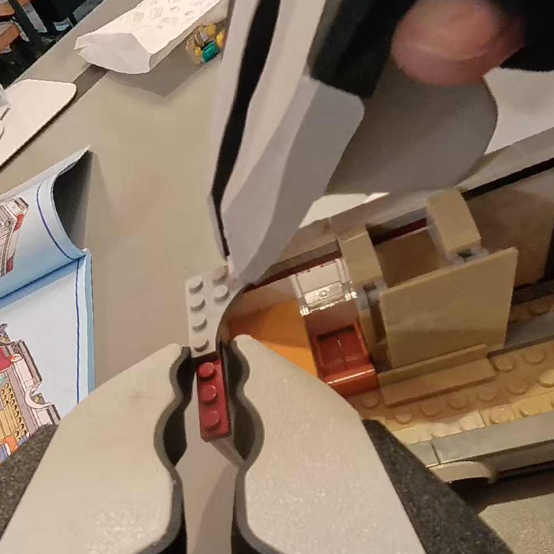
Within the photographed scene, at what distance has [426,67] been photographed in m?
0.104

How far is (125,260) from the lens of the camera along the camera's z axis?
0.280 meters

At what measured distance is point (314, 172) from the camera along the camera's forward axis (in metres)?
0.114

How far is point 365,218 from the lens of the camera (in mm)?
143

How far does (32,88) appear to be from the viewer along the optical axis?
540 mm

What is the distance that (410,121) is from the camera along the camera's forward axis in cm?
12.3

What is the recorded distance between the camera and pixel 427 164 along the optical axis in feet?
0.426

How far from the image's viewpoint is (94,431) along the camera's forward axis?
3.26 inches

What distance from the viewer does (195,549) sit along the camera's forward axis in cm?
14.9
